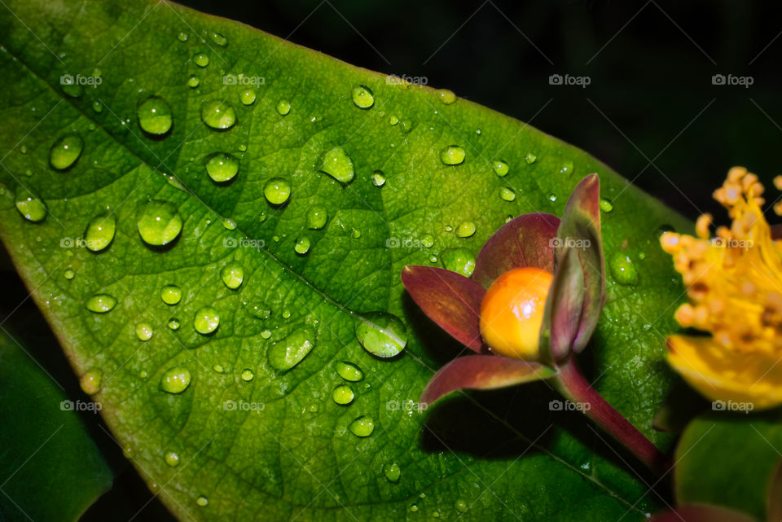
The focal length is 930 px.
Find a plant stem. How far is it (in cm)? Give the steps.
Location: (608, 416)
Endpoints: (559, 369), (665, 471)
Apparent size = sqrt((665 - 559)^2 + (471 - 369)^2) = 147 px
True size: about 1.2 cm
Depth = focal length * true size / apparent size = 930 * 1.2 / 147 = 7.6 cm
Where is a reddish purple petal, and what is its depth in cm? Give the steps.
Location: (586, 251)
Endpoints: (583, 179), (585, 345)
Apparent size = sqrt((585 - 583)^2 + (345 - 179)^2) = 166 px
True size: about 1.3 cm
Depth = focal length * true size / apparent size = 930 * 1.3 / 166 = 7.3 cm
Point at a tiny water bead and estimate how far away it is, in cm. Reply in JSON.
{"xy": [381, 334], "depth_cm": 8.7}
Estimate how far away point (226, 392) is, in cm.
8.3
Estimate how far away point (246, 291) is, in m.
0.084
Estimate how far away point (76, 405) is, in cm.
9.4
